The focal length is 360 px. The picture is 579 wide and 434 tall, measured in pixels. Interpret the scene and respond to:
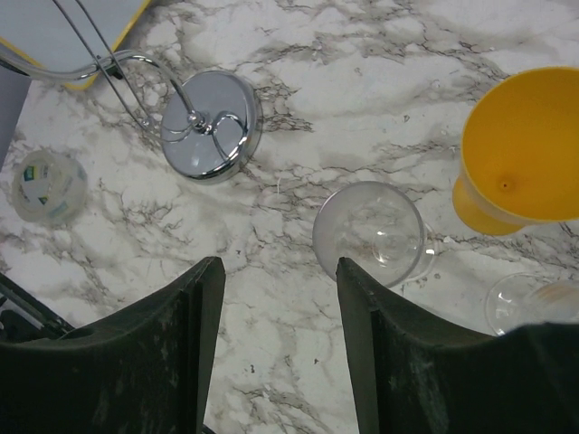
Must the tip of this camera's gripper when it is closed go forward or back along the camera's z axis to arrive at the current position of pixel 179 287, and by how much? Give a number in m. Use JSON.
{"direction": "back", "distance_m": 0.043}

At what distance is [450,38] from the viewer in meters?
0.366

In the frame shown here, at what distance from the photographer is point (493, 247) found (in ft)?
1.089

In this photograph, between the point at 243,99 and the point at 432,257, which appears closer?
the point at 432,257

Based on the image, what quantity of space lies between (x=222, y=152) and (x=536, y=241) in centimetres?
34.4

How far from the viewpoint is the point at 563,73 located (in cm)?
18.6

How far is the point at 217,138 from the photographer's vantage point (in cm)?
43.6

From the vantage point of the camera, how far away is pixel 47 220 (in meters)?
0.529

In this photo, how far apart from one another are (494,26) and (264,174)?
0.936ft

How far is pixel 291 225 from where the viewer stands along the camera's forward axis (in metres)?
0.411

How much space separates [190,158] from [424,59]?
0.296 metres

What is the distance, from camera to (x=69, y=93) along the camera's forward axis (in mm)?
582

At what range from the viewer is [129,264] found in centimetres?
49.6

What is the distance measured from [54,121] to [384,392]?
27.37 inches

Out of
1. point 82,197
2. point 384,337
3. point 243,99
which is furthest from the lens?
point 82,197

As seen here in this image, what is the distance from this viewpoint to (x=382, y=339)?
0.074 metres

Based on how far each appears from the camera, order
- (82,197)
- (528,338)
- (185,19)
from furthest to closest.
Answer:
(82,197)
(185,19)
(528,338)

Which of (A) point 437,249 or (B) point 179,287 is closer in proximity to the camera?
(B) point 179,287

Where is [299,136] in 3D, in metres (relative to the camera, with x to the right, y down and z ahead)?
(0.009, -0.097, 0.418)

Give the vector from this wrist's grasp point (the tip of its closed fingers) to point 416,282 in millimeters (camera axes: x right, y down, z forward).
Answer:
(130, 44, 206)

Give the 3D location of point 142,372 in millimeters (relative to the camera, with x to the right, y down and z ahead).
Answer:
(-29, 30, 69)

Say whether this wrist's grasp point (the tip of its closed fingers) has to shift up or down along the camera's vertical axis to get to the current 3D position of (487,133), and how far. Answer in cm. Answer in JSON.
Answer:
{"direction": "up", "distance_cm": 7.5}

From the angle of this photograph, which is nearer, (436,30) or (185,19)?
(436,30)

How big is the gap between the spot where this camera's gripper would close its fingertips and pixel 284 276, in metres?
0.263

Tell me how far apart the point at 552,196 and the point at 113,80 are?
58.4 cm

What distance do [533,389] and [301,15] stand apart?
48.4 centimetres

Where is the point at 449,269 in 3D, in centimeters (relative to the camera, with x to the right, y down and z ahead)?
(15.3, 4.9, 34.4)
